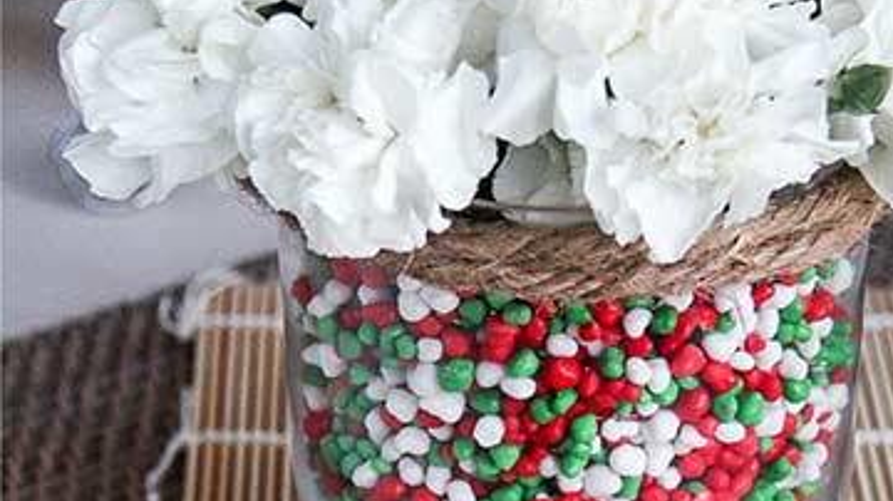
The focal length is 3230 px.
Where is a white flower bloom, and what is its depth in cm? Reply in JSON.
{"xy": [155, 65], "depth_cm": 69.5}
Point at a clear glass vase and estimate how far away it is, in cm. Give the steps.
Position in the image: (569, 469)
Edges: (296, 455), (847, 484)
Span in the image = √((847 − 296)² + (484 − 455)²) = 552 px
Real span ≈ 13.1 cm
Depth = focal length × real span / span in the image = 3230 × 13.1 / 552 = 76.7 cm
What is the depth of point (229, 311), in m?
0.982
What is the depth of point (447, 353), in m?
0.745
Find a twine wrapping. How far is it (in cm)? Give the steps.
Position in the image: (633, 264)
Edges: (390, 274), (881, 214)
Span in the image = √((881 − 390)² + (274 − 214)²) = 495 px
Real span ≈ 10.8 cm
Depth = focal length × real span / span in the image = 3230 × 10.8 / 495 = 70.5 cm
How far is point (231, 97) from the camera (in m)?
0.692
